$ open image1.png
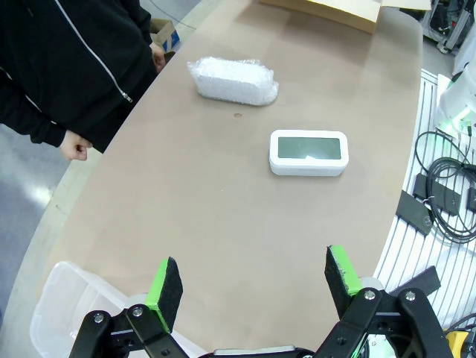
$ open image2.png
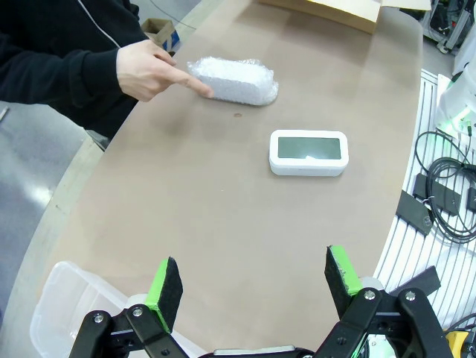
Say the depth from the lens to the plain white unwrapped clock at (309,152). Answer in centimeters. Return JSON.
{"value_cm": 44.4}
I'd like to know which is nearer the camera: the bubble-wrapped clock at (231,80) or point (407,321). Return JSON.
{"value": "point (407,321)"}
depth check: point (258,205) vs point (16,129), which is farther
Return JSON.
{"value": "point (16,129)"}
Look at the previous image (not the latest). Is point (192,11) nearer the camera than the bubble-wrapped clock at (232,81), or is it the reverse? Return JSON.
{"value": "bubble-wrapped clock at (232,81)"}
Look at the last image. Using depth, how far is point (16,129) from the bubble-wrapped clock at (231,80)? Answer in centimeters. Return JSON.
{"value_cm": 242.5}
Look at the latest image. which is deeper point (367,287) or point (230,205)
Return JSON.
{"value": "point (230,205)"}
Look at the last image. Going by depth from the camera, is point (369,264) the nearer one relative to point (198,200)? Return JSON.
{"value": true}
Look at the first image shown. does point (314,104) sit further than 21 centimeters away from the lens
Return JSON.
{"value": true}
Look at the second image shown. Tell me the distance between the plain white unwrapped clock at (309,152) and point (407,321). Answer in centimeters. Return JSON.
{"value_cm": 38.3}
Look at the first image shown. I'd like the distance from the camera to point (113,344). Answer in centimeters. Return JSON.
{"value_cm": 9.0}
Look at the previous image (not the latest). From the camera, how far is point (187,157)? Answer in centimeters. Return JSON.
{"value_cm": 52.1}
